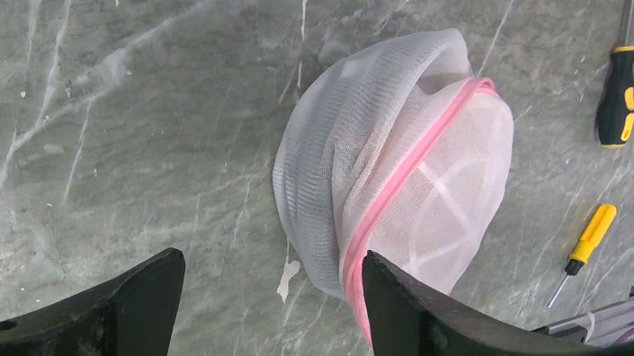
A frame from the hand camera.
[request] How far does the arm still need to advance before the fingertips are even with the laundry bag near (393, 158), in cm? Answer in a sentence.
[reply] Only counting the approach direction, the laundry bag near (393, 158) is forward of the fingertip plane by 5.0 cm.
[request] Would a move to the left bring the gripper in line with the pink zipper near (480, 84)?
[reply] nope
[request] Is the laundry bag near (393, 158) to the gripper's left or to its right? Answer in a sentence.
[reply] Relative to the gripper, the laundry bag near (393, 158) is on the right.
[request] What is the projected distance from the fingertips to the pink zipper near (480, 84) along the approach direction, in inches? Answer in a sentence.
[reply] The axial distance from the jaws to the pink zipper near (480, 84) is 3.7 in.
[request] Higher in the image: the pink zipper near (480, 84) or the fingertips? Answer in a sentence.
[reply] In the image, the pink zipper near (480, 84) appears higher than the fingertips.
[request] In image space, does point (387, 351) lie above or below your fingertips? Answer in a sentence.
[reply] Point (387, 351) appears below the fingertips in the shot.
